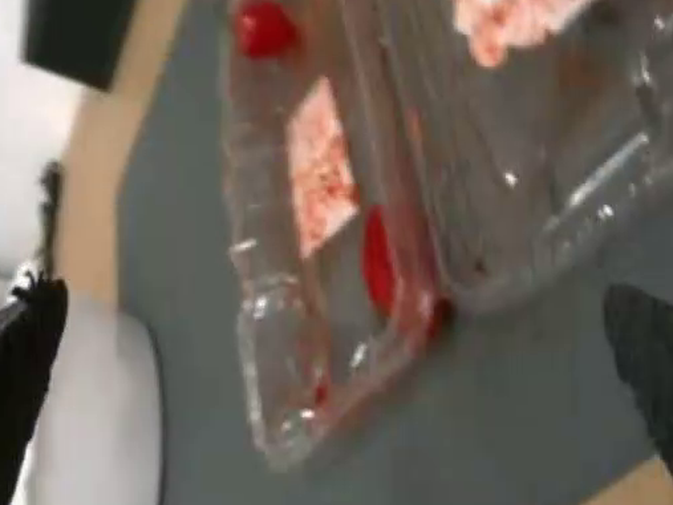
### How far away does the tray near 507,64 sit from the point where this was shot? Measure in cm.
I'd estimate 22.8 cm.

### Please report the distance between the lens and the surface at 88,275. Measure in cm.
The depth is 67.8 cm.

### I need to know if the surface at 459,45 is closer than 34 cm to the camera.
Yes

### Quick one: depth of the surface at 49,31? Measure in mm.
639 mm.

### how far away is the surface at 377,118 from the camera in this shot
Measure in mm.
Somewhere near 263 mm.

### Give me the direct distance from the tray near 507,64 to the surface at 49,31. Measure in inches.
roughly 21.7 in

